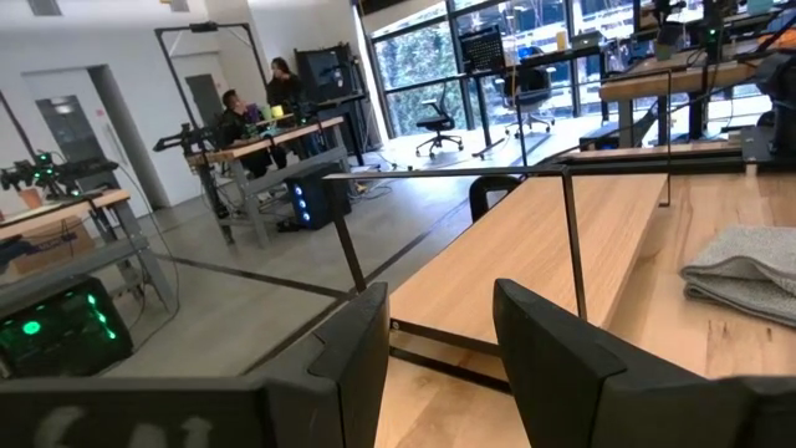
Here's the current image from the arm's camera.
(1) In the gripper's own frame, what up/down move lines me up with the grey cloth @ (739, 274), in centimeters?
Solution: down 10.1 cm
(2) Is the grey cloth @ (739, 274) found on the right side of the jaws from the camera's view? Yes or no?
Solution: yes
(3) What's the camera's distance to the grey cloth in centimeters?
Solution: 34.7 cm
